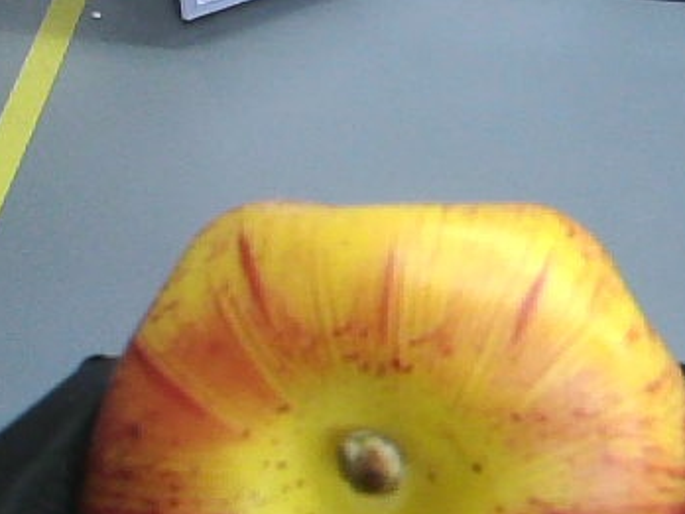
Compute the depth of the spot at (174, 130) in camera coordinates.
1428 millimetres
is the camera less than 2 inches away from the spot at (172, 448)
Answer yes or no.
no
